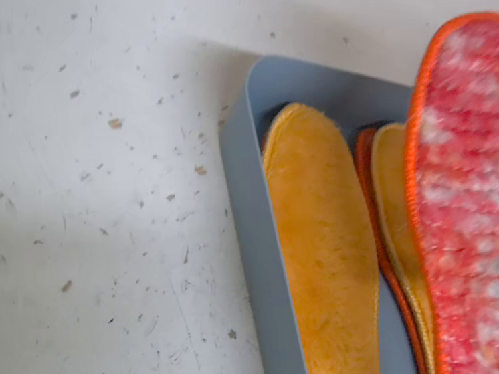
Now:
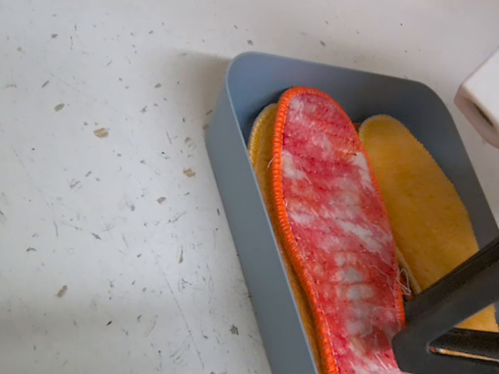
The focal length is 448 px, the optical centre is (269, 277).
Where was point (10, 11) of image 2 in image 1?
out of view
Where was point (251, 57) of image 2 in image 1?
[270, 60]
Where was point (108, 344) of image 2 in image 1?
[108, 342]
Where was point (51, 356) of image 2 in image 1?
[52, 351]
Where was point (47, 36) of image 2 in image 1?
[66, 16]
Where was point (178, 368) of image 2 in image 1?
[175, 370]
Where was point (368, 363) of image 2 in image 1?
moved
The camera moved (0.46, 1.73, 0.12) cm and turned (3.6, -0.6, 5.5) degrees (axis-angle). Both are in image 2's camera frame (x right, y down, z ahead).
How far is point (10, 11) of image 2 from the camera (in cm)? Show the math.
In image 1: out of view, so can't triangulate
Depth ≈ 20.9 cm
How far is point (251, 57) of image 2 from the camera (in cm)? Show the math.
In image 1: (270, 60)
Lens distortion: small, but non-square pixels can throw off triangulation
Depth ≈ 22.3 cm
